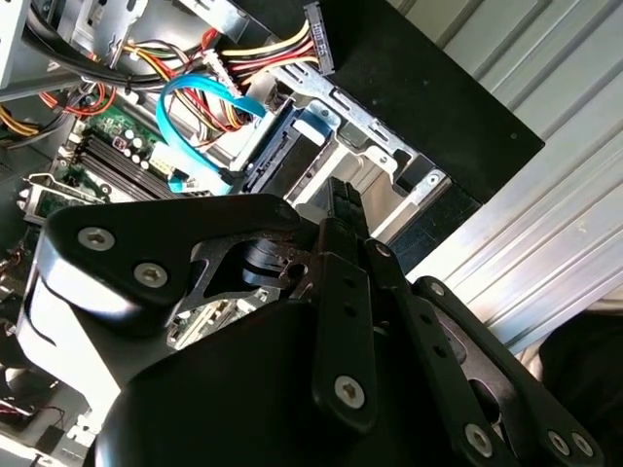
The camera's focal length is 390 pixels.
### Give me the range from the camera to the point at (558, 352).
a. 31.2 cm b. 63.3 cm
b

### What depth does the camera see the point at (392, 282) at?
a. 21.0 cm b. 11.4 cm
b

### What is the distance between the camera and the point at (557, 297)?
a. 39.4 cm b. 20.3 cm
a

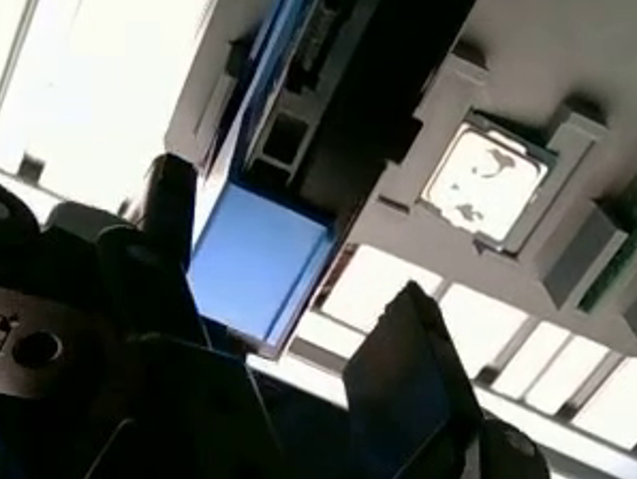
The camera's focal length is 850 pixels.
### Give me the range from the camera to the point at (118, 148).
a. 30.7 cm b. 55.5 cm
a

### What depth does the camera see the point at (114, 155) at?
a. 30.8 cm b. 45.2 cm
a

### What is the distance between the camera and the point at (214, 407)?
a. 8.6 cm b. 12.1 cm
a

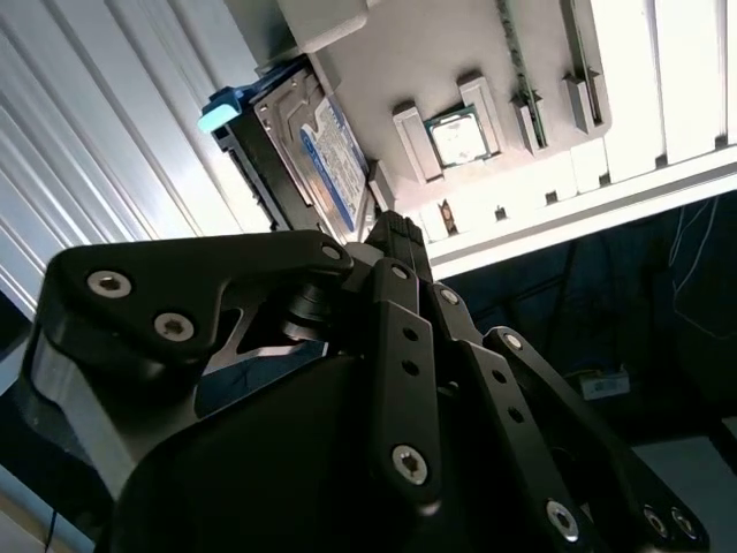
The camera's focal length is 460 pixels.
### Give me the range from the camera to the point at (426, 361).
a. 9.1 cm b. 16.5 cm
a

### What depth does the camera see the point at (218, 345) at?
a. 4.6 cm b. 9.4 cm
b

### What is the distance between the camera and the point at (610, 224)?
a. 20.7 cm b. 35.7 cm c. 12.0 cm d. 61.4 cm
b

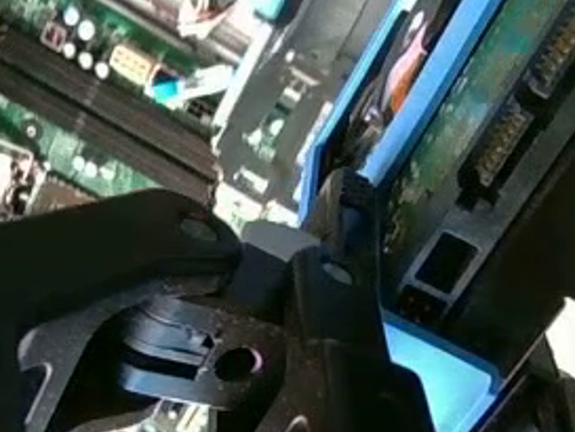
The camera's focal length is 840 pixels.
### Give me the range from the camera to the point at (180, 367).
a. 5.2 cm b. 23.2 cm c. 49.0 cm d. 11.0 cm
d

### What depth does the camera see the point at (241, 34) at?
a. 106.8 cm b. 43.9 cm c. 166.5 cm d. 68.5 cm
b

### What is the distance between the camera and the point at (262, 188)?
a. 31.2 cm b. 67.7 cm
a

